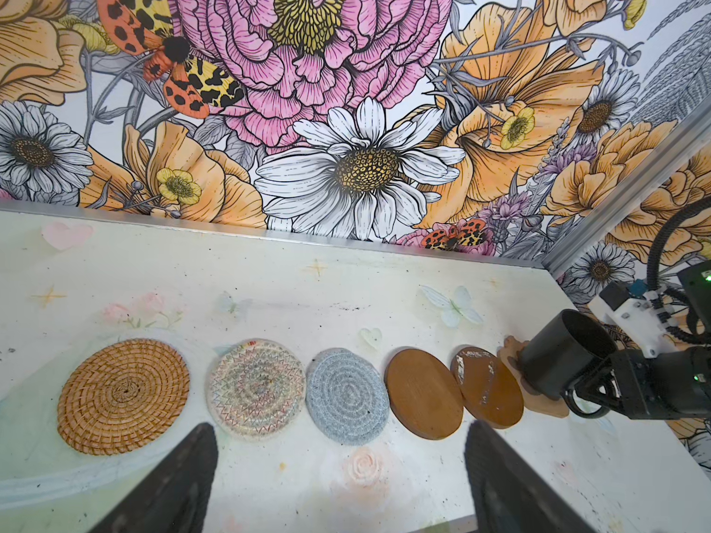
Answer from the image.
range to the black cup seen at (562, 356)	44.2 cm
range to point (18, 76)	33.1 cm
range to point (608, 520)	40.6 cm
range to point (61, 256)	37.1 cm
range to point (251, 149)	44.9 cm
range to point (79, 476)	25.6 cm
